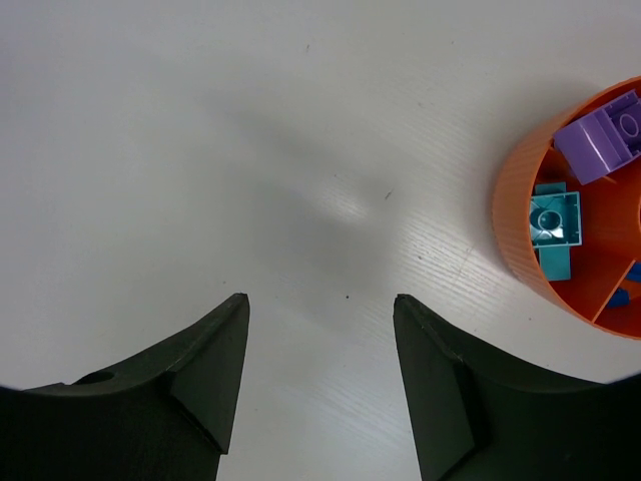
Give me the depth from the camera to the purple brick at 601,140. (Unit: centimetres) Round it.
I'd estimate 20 centimetres.
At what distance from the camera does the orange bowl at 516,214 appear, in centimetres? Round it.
Its depth is about 23 centimetres.
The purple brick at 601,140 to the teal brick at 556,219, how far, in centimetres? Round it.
Roughly 5 centimetres in a straight line.
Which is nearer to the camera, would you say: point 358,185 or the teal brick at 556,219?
It's the teal brick at 556,219.
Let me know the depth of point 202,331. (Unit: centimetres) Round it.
10 centimetres.
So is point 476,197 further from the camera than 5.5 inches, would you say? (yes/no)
Yes.
